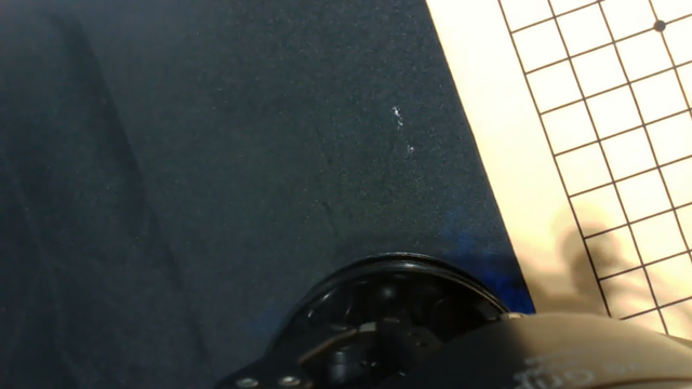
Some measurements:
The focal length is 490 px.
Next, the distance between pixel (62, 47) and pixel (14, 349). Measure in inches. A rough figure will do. 7 inches
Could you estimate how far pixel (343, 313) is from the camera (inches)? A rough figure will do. 8 inches
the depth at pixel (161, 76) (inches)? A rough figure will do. 11 inches
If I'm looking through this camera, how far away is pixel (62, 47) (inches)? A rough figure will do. 11 inches
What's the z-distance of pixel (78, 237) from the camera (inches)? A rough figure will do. 11 inches
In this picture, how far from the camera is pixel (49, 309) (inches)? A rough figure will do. 11 inches
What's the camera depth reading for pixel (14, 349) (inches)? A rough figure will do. 11 inches
